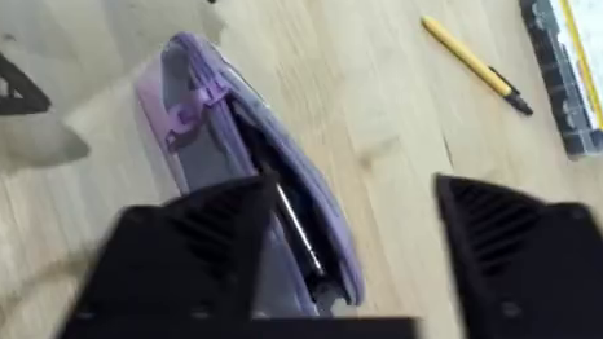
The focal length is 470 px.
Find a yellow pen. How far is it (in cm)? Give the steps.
Position in the image: (482, 70)
Opposite edges: (421, 18), (532, 113)
Size in the image = sqrt((532 - 421)^2 + (113 - 18)^2) = 146 px
Real size ≈ 14.9 cm
Depth = focal length * real size / size in the image = 470 * 14.9 / 146 = 48.0 cm
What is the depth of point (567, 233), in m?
0.136
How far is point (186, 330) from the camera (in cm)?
10.3
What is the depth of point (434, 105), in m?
0.446
